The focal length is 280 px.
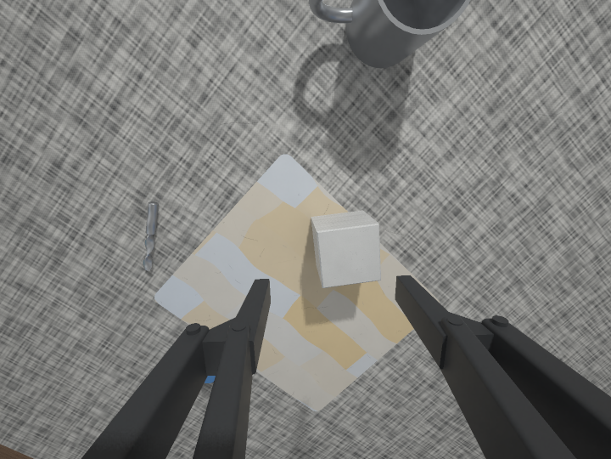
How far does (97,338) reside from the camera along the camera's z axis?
31.8 centimetres

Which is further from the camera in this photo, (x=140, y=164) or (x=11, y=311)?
(x=11, y=311)

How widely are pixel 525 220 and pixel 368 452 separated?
0.37m

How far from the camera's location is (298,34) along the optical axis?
249 millimetres

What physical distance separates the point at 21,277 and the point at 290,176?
300mm

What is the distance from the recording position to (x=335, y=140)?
0.28 m

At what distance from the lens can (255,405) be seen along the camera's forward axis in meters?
0.36

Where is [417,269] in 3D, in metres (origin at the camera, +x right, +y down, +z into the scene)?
(0.129, 0.046, 0.323)

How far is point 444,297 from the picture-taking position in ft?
1.10

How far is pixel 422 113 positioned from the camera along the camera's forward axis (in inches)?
10.82

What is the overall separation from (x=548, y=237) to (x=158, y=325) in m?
0.46

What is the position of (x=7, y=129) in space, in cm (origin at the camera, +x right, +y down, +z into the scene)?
(-27.0, -9.0, 25.4)

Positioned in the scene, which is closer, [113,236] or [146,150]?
[146,150]

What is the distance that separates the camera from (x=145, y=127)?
0.857 feet

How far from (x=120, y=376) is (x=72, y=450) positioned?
0.449 ft

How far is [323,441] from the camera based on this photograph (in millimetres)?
387

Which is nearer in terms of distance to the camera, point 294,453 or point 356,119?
point 356,119
